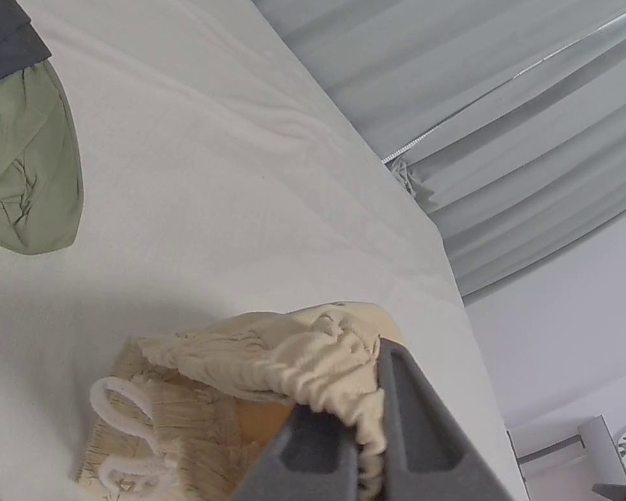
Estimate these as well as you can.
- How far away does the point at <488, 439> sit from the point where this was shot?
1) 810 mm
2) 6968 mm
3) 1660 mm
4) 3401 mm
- 1
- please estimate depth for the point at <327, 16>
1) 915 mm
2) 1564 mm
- 1
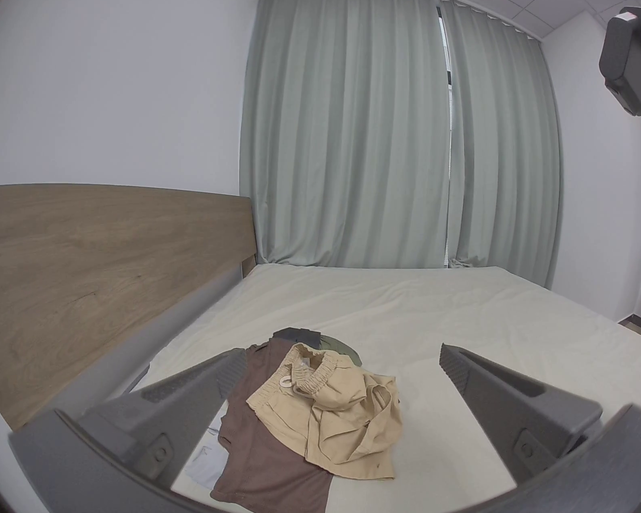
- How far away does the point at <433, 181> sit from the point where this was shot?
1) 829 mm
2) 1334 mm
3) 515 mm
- 2
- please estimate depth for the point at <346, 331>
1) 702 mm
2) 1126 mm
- 1
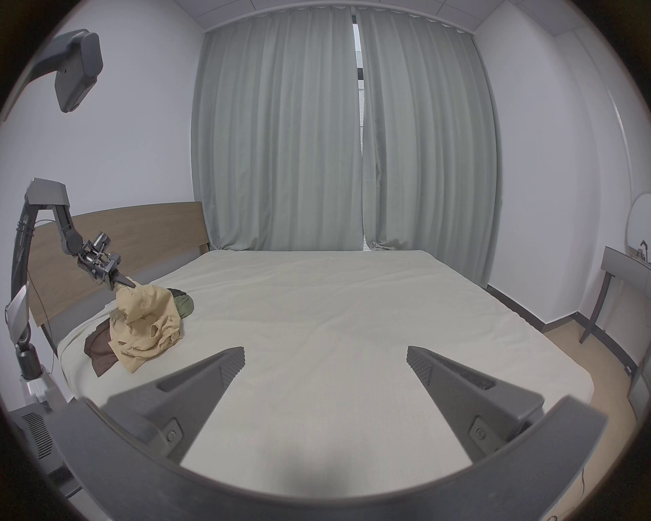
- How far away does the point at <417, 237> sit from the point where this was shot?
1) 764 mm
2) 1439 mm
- 2
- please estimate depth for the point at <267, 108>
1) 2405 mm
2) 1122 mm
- 2
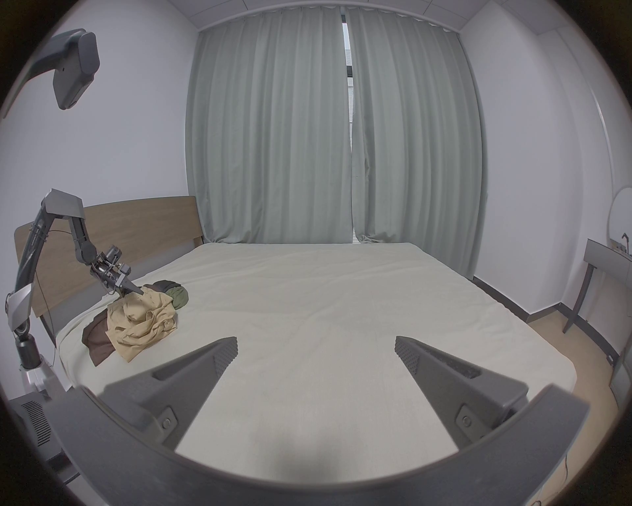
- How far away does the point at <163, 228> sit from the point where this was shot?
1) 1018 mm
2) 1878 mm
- 1
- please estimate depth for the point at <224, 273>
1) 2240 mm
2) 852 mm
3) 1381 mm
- 2
